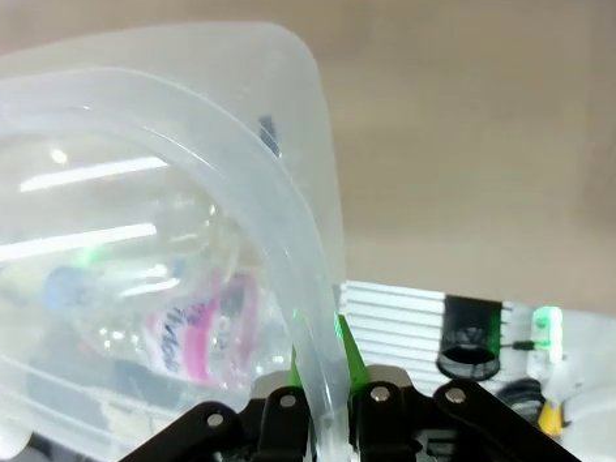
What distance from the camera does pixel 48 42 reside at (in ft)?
1.080

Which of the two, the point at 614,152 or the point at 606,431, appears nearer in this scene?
the point at 614,152

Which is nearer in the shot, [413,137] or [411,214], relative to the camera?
[413,137]

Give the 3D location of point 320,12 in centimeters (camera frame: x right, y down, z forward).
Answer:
(0.7, -13.2, 26.7)

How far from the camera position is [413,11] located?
0.251m

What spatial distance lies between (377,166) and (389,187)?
2.0cm

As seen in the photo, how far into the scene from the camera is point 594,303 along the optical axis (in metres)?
0.356

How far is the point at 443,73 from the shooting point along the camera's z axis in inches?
10.68

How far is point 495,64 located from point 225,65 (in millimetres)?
175

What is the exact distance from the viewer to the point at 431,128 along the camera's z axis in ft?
0.982

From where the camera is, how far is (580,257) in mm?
330

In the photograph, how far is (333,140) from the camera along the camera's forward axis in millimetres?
326

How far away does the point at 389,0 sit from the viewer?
250 millimetres

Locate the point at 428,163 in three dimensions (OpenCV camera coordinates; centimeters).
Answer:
(8.3, -4.6, 31.7)

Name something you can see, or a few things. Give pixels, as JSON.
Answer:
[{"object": "pink label", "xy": [204, 329]}]

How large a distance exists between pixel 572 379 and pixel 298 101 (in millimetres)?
422

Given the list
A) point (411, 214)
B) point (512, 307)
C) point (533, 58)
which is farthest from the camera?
point (512, 307)

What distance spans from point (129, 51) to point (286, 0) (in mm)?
128
